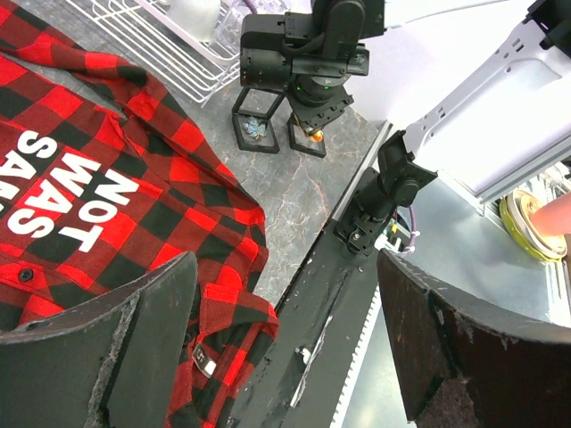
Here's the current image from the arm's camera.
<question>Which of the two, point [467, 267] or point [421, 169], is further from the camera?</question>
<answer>point [467, 267]</answer>
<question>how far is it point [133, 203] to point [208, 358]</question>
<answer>19.1 cm</answer>
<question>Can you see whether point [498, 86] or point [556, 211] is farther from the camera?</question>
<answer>point [556, 211]</answer>
